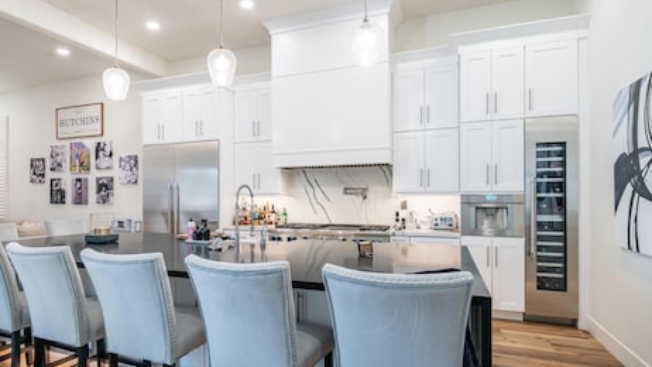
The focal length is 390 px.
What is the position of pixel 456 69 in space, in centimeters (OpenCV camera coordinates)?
(132, -116, 416)

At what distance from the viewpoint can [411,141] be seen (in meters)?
4.29

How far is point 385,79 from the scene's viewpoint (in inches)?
164

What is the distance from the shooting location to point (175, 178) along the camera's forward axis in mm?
5023

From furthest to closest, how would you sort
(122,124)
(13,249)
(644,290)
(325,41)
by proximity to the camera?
(122,124) > (325,41) > (644,290) > (13,249)

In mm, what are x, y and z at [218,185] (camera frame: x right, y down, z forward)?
(-1374, 29, 4814)

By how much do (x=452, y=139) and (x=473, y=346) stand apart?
293cm

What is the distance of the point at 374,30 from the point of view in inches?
100

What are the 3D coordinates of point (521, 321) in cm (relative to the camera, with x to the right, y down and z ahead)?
(186, 133, 389)

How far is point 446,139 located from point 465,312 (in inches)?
123

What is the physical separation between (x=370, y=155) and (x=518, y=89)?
1.51 m

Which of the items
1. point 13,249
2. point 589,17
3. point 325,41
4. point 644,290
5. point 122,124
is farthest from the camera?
point 122,124

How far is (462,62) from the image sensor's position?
4.03m

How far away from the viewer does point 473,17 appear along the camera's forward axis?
14.9 feet

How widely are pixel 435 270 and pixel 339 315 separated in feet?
1.91

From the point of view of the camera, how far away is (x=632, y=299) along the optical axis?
9.39ft

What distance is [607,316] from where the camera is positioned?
128 inches

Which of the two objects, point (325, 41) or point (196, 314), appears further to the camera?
point (325, 41)

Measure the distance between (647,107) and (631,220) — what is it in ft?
2.45

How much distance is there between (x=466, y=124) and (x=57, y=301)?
12.1 feet

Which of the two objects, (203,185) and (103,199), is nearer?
(203,185)

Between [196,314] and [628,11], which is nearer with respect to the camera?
[196,314]

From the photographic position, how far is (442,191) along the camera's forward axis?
4.16 meters
